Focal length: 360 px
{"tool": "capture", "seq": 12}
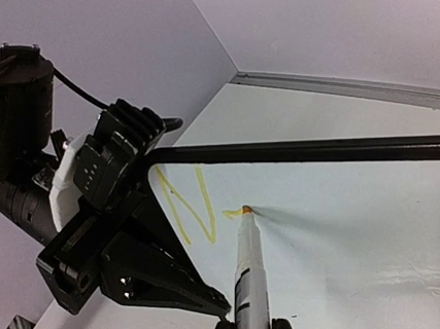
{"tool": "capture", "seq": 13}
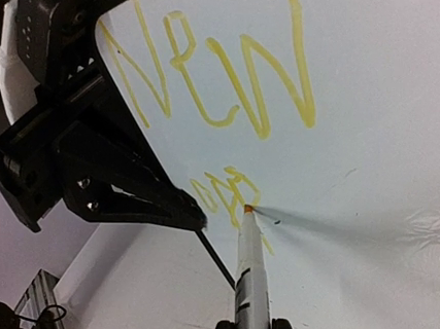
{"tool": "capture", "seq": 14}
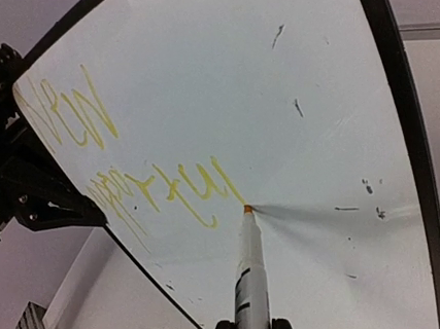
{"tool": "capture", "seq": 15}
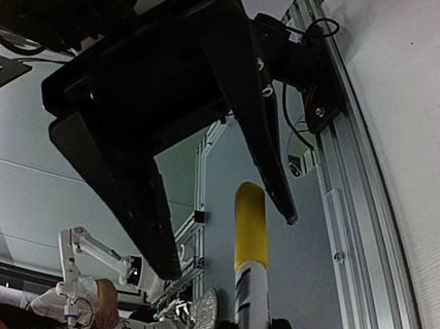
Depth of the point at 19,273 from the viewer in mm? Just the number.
3132

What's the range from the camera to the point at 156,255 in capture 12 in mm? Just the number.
200

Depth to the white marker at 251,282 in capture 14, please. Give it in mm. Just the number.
110

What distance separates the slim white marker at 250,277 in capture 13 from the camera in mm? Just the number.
110

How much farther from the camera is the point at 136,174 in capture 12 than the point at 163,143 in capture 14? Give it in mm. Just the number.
28

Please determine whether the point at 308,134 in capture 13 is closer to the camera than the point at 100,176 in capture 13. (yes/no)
yes

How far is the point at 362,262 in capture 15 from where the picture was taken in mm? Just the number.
346

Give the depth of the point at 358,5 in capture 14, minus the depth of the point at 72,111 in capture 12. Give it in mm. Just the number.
-557

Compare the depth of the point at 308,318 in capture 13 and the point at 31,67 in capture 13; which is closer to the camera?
point at 31,67 in capture 13

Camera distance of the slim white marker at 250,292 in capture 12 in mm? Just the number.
99

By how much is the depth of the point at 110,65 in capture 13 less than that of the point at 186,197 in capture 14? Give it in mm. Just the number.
22

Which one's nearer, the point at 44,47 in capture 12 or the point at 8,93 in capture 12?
point at 8,93 in capture 12

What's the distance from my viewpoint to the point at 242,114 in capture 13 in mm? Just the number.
106

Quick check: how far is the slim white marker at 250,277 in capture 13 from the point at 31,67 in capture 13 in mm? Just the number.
117

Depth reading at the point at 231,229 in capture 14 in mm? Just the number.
155

